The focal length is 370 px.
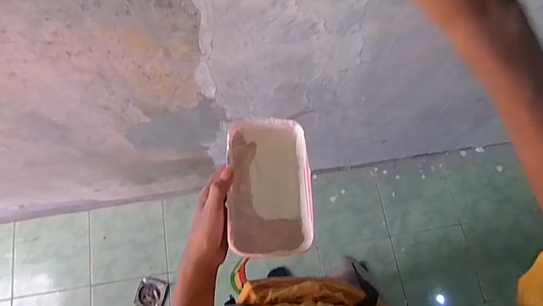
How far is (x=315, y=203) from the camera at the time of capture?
1.503 metres

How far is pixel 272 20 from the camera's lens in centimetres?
55.8

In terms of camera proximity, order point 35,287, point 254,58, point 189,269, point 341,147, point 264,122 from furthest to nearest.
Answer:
point 35,287 > point 341,147 > point 254,58 > point 264,122 > point 189,269

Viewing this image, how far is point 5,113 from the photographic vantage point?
68.4cm

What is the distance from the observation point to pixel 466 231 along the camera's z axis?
145.0 cm

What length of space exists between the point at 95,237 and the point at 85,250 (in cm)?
8.0

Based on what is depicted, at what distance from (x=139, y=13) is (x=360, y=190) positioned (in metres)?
1.218

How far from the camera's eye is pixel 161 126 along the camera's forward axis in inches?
33.84

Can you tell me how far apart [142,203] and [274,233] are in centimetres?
107.8

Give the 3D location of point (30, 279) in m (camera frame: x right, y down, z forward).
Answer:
(-0.927, 0.486, 1.413)

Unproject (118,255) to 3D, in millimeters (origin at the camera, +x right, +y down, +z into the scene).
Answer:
(-595, 396, 1424)

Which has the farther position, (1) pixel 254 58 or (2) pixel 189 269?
(1) pixel 254 58

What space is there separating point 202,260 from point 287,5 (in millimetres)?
373

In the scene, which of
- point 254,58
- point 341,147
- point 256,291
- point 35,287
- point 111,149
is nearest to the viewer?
point 256,291

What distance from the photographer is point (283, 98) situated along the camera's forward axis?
83.3 centimetres

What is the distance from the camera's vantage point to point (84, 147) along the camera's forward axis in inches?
35.28

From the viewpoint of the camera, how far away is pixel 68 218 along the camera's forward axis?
1.493m

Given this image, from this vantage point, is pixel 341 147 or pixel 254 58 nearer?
pixel 254 58

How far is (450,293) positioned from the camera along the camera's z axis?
1366 millimetres

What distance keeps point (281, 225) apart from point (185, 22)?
322 millimetres

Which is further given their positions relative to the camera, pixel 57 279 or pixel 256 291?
pixel 57 279

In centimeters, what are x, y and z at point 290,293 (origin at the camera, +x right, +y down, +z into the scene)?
(3.0, 21.9, 57.4)

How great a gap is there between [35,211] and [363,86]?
137.9 cm
